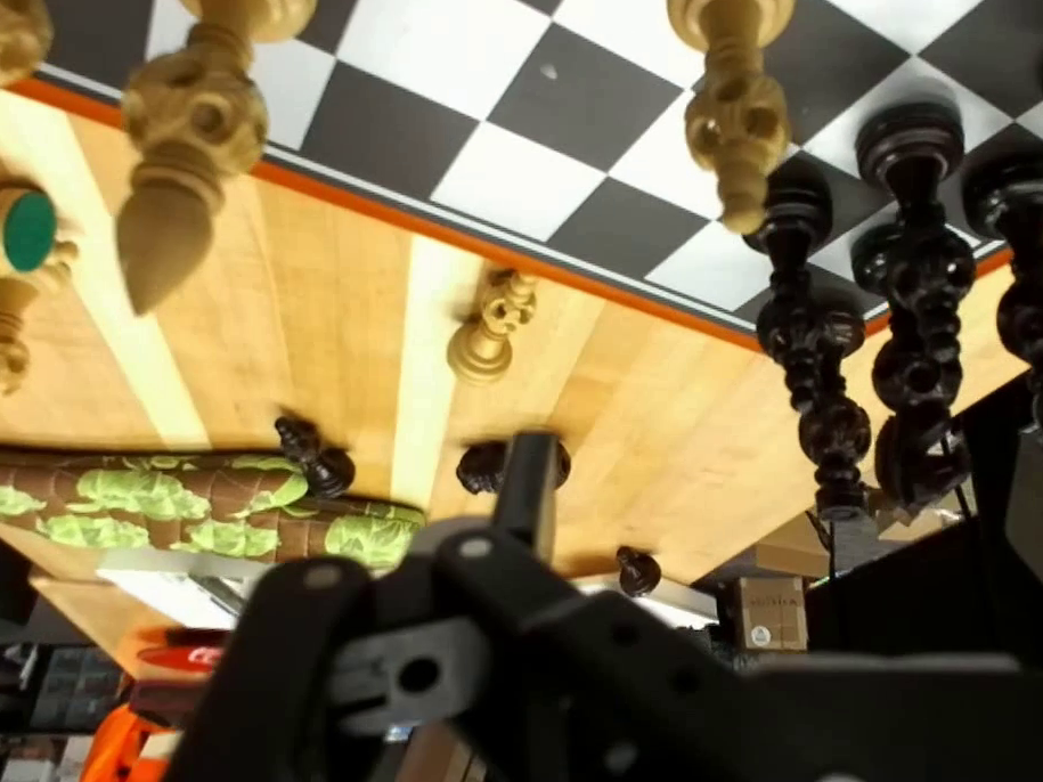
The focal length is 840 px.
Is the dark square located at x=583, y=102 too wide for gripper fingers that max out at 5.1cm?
No

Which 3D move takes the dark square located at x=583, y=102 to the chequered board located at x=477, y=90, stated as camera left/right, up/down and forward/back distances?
Left 2.7cm, up 0.2cm, back 0.3cm

